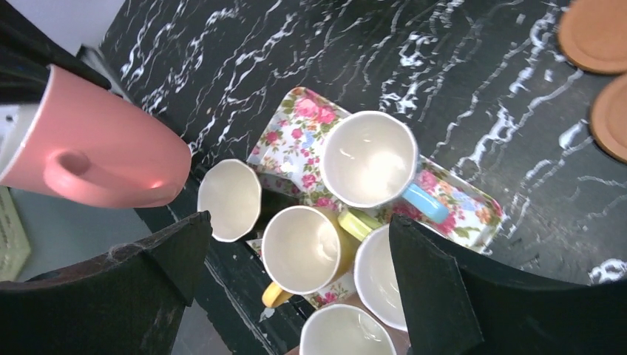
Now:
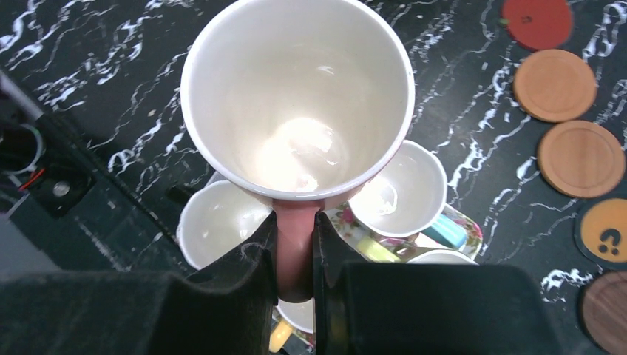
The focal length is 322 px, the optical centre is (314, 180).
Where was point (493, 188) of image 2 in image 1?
[526, 160]
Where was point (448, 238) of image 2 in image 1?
[421, 210]
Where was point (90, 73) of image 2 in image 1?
[171, 84]
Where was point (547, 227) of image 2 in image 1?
[602, 206]
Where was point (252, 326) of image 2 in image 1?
on the gripper
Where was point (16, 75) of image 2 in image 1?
[131, 93]
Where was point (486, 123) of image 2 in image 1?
[519, 85]
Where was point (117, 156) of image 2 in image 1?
[187, 147]
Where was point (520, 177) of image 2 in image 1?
[564, 145]
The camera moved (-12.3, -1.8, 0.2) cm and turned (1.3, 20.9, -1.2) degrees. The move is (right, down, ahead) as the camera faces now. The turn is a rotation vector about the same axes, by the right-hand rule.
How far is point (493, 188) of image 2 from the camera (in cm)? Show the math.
In image 1: (526, 160)
Lens distortion: small
Corrected for the turn = (526, 160) rotated by (-1.3, -20.9, 1.2) degrees = (385, 172)
Disparity in x = 385 - 493 = -108 px
Pixels from centre = 385 - 314 = 71 px
Depth = (focal length * move right - pixels from centre * move ahead) / disparity = (322 * (-12.3) - 71 * 0.2) / (-108) = (-3960.6 - 14.2) / (-108) = -3974.8 / (-108) = 36.8 cm
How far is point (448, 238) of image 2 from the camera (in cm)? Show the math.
In image 1: (421, 210)
Lens distortion: small
Corrected for the turn = (421, 210) rotated by (-1.3, -20.9, 1.2) degrees = (299, 217)
Disparity in x = 299 - 448 = -149 px
Pixels from centre = 299 - 314 = -15 px
Depth = (focal length * move right - pixels from centre * move ahead) / disparity = (322 * (-12.3) - (-15) * 0.2) / (-149) = (-3960.6 - (-3)) / (-149) = -3957.6 / (-149) = 26.6 cm
